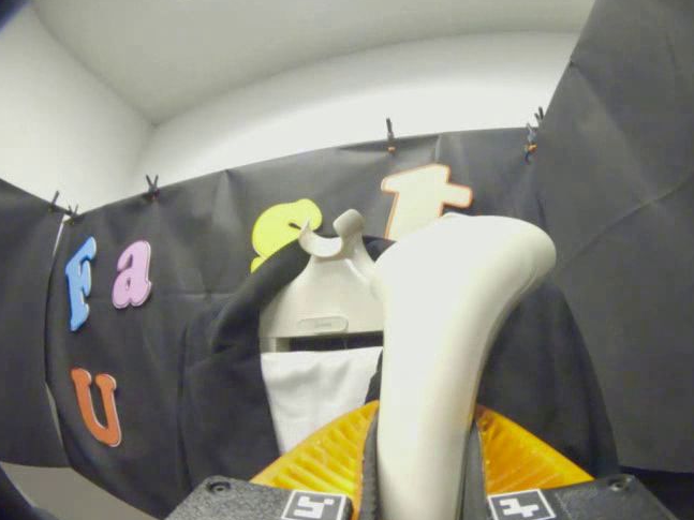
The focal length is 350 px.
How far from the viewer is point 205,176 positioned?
96.6 centimetres

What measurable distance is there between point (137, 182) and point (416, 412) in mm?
1998

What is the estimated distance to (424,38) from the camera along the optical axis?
118.5 centimetres

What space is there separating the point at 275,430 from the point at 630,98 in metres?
0.614

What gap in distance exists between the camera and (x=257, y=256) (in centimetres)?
80.4

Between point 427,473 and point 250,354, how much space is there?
0.230 meters

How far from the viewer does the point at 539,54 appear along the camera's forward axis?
96.4cm

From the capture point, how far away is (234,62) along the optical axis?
1.426 metres

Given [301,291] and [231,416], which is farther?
[301,291]

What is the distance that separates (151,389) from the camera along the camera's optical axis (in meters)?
0.776

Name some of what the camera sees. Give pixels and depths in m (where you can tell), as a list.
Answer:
- white shirt (315, 394): 0.261 m
- dark jacket (219, 377): 0.274 m
- pale hanger (324, 298)
- garment steamer (433, 377): 0.108 m

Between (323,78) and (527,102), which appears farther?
(323,78)

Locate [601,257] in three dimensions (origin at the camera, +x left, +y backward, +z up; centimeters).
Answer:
(-38.4, -42.6, 0.5)

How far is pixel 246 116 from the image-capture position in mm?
1360

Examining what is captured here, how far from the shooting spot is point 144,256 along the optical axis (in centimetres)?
92.8

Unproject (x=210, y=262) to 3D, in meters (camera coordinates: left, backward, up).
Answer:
(0.355, -0.843, -0.005)

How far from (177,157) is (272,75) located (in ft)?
2.127

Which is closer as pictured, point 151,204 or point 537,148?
point 537,148
